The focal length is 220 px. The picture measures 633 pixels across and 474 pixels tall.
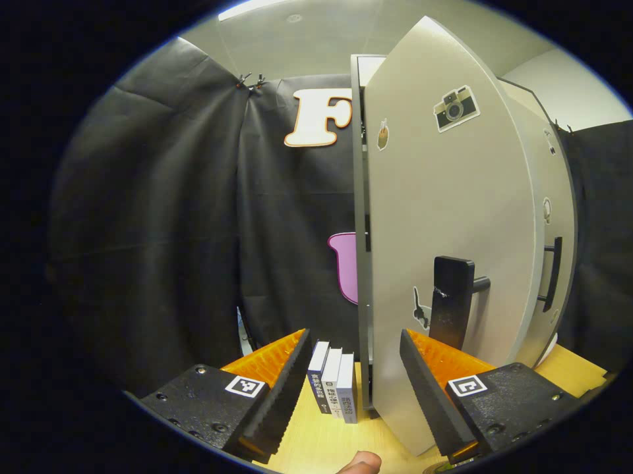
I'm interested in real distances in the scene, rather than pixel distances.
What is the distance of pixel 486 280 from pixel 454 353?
0.06 m

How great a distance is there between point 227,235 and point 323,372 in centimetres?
49.9

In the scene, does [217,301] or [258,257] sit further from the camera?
[258,257]

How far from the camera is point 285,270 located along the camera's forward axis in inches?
27.74

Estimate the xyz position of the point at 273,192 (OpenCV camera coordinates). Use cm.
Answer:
(-14.7, -16.8, 68.7)

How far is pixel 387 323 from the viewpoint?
10.32 inches

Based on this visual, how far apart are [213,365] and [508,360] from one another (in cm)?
64.7

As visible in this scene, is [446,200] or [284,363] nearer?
[284,363]

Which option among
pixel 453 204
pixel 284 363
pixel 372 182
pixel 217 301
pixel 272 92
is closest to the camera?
pixel 284 363

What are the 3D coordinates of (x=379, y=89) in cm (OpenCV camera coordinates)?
(8.2, -26.2, 24.1)

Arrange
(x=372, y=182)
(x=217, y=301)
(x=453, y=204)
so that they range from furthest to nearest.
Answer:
(x=217, y=301) → (x=372, y=182) → (x=453, y=204)

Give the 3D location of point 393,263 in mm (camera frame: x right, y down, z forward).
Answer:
(93, 37, 239)

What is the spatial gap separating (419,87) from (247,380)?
295mm

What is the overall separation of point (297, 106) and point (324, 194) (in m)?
0.41

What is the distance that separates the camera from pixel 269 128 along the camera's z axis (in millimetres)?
676

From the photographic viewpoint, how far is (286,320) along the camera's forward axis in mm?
719

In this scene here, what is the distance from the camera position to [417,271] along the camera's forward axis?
0.19 metres

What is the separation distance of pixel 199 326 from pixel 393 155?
58.9cm

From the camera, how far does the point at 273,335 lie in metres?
0.69

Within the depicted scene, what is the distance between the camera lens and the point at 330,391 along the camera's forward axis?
37.2 centimetres

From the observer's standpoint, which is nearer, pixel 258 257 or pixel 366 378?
pixel 366 378

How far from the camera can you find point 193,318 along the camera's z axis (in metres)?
0.43

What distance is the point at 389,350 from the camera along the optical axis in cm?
25.3
